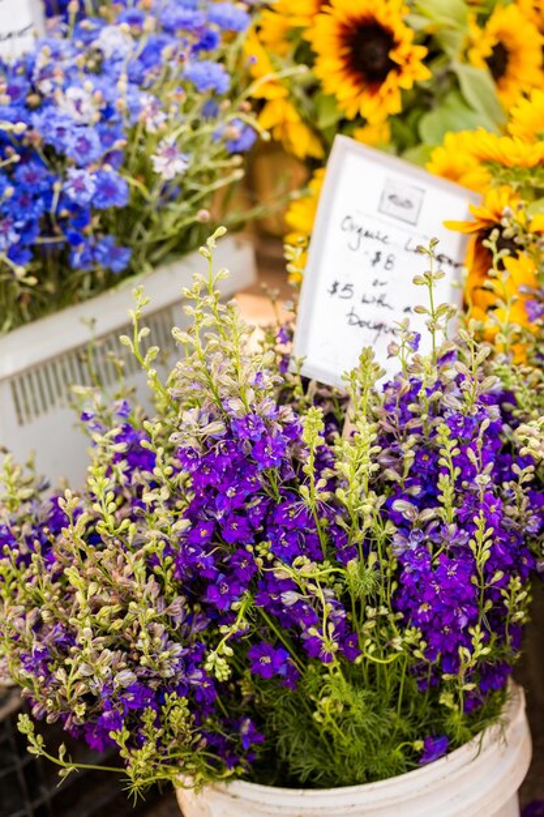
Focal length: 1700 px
In the comparison between the white plastic bucket @ (399, 795) and the dark sunflower center @ (371, 51), the closer to the camera is the white plastic bucket.
The breadth of the white paper price card @ (375, 259) is about 0.14 meters.
Measured across, the dark sunflower center @ (371, 51) comes to 0.06 meters.
Tip to tip, the white paper price card @ (375, 259) measures about 0.21 meters.
